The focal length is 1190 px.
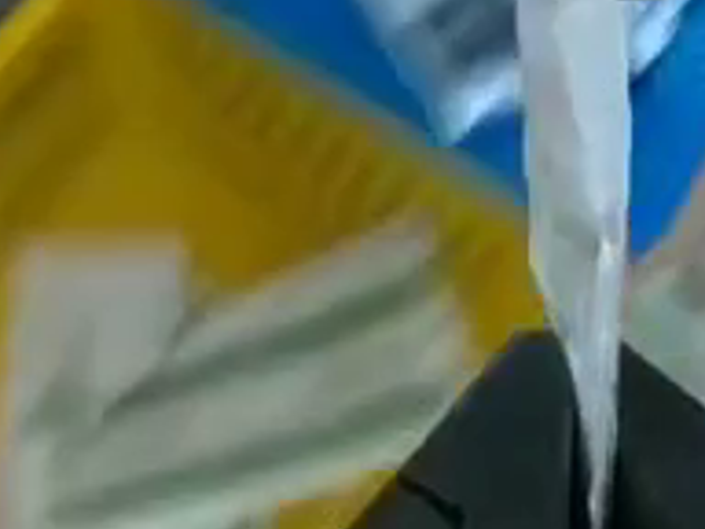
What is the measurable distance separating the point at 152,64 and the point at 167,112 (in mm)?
15

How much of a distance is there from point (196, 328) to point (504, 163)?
0.077m

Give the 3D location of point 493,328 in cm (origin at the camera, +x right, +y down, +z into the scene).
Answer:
(2.8, 1.2, 23.0)

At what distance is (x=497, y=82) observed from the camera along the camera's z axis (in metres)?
0.266

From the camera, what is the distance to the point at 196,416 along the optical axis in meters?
0.220

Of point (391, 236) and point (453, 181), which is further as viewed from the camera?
point (391, 236)

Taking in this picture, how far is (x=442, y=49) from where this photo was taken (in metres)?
0.267

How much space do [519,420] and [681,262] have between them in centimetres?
19.2

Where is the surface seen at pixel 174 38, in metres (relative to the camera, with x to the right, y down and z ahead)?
(-0.032, -0.042, 0.222)

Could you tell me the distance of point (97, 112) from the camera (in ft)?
0.802

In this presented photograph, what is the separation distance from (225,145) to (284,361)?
0.046 meters

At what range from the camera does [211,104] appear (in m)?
0.233

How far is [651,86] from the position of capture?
0.258 metres

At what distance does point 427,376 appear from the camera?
0.223 meters

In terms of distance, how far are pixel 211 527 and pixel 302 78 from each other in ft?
0.273

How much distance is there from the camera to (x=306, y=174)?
0.765 ft

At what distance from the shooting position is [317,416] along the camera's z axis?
0.754 ft

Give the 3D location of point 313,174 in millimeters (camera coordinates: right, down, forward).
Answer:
(-7, -18, 231)

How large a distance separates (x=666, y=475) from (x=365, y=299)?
154mm
